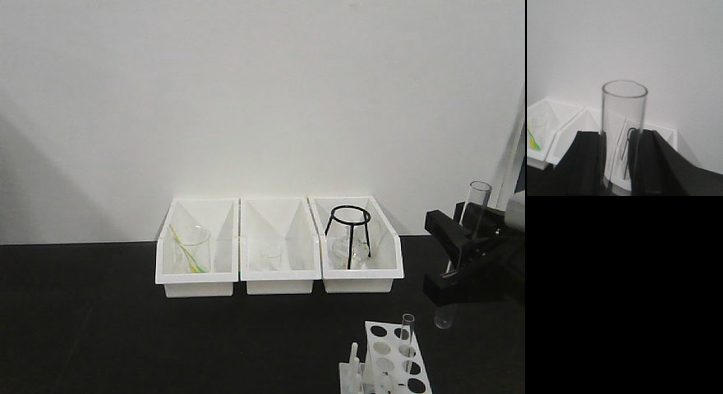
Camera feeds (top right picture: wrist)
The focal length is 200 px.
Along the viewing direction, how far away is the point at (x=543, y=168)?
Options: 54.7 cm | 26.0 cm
54.7 cm
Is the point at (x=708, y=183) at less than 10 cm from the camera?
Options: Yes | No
Yes
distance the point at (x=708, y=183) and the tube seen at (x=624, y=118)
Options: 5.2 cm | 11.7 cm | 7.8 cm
5.2 cm
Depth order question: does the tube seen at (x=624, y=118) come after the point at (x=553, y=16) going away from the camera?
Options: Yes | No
No
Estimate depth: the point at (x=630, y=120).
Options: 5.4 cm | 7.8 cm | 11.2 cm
11.2 cm
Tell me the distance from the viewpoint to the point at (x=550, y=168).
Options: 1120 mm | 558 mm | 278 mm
558 mm
